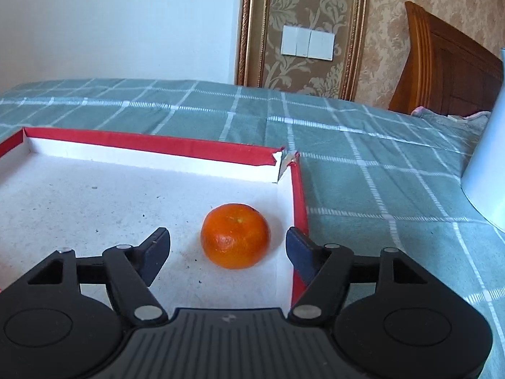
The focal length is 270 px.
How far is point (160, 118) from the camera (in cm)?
38.6
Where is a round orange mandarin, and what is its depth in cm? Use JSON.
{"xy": [235, 236], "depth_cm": 16.1}
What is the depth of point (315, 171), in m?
0.288
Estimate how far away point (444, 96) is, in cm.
79.8
